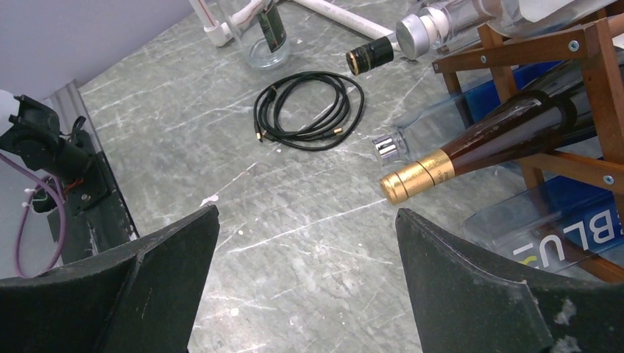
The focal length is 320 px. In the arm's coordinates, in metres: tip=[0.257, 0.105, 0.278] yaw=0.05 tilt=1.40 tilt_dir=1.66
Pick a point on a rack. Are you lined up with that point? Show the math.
Rack: pixel (581, 43)
Where the gripper would land if it went straight down: (364, 302)
Gap right in the image ≈ 0.179 m
Gap up in the image ≈ 0.125 m
Image right, in the arm's axes = (cos(yaw), sin(yaw)) = (cos(0.05), sin(0.05)) = (0.999, 0.050)
Image up, in the arm's axes = (-sin(yaw), cos(yaw)) = (-0.050, 0.999)
Move = gap right * image right + gap up * image up = 0.179 * (0.999, 0.050) + 0.125 * (-0.050, 0.999) = (0.173, 0.134) m
New position = tip + move = (0.257, 0.105) + (0.173, 0.134) = (0.430, 0.239) m
Length of the move = sqrt(0.173^2 + 0.134^2) = 0.219 m
Lined up (within 0.02 m)? 0.219 >= 0.02, so no
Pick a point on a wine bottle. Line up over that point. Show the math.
Wine bottle: pixel (542, 121)
Where the gripper would land if it went straight down: (364, 302)
Gap right in the image ≈ 0.177 m
Gap up in the image ≈ 0.116 m
Image right, in the arm's axes = (cos(yaw), sin(yaw)) = (cos(0.05), sin(0.05)) = (0.999, 0.050)
Image up, in the arm's axes = (-sin(yaw), cos(yaw)) = (-0.050, 0.999)
Move = gap right * image right + gap up * image up = 0.177 * (0.999, 0.050) + 0.116 * (-0.050, 0.999) = (0.171, 0.125) m
New position = tip + move = (0.257, 0.105) + (0.171, 0.125) = (0.428, 0.230) m
Length of the move = sqrt(0.171^2 + 0.125^2) = 0.212 m
Lined up before the move (within 0.02 m)? 0.212 >= 0.02, so no
